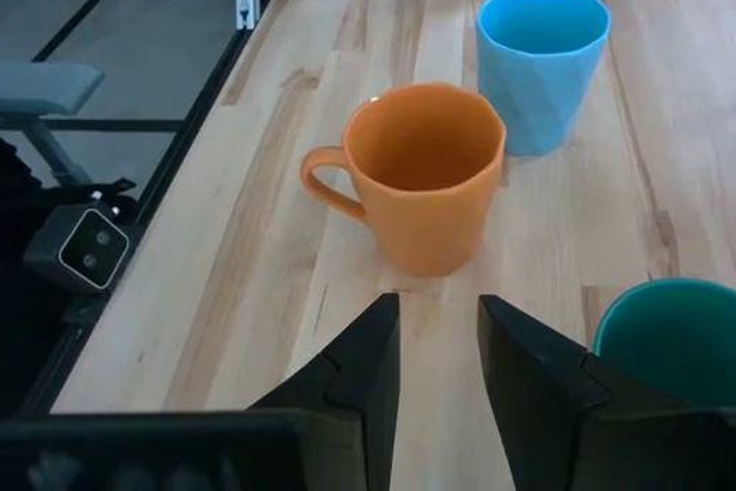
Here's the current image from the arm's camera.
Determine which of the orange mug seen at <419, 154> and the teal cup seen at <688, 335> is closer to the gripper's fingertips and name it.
teal cup

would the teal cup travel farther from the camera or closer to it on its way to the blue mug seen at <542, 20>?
farther

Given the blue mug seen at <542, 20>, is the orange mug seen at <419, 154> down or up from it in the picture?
down

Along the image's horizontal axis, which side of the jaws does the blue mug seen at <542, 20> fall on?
right

